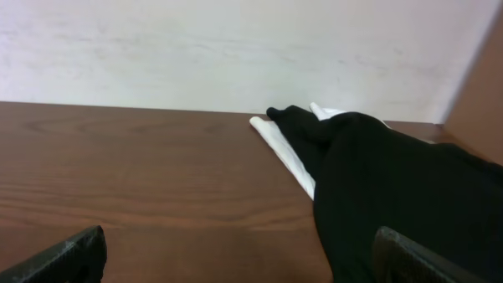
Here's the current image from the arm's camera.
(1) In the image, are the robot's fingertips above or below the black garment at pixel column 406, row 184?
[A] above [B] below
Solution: [B] below
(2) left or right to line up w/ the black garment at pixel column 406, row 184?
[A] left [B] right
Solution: [B] right
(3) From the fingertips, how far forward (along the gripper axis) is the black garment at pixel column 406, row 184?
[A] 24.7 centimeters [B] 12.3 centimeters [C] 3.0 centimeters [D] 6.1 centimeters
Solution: [A] 24.7 centimeters
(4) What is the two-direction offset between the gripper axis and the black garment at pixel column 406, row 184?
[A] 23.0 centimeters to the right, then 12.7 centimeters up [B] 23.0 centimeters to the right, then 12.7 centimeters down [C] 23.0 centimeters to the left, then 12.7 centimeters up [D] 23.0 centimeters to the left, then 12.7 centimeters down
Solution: [B] 23.0 centimeters to the right, then 12.7 centimeters down
